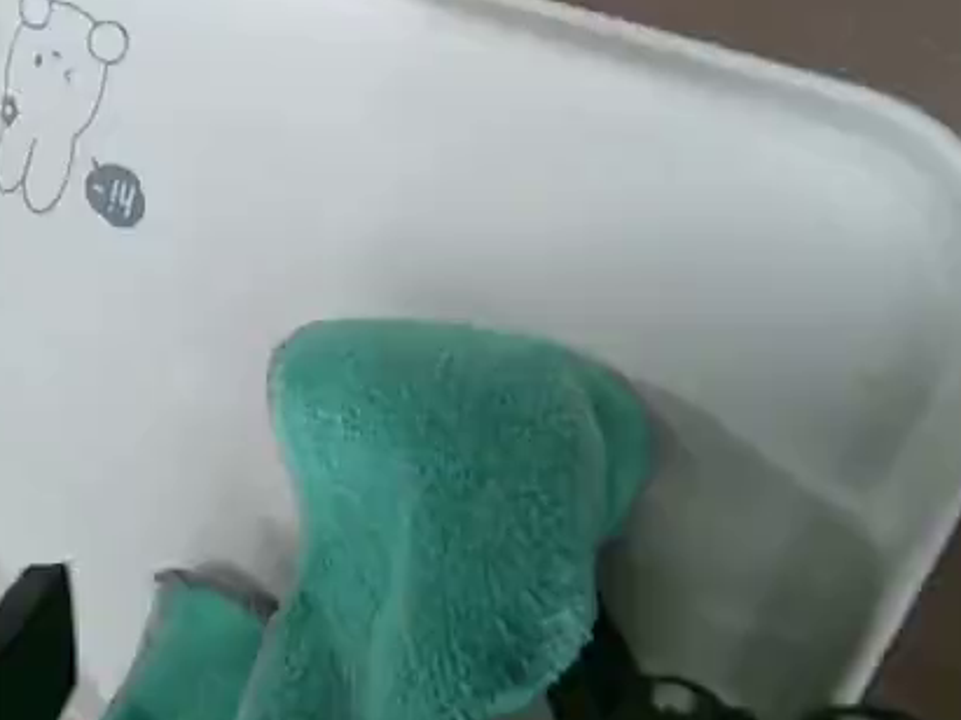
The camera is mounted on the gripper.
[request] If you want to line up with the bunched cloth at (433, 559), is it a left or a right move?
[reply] right
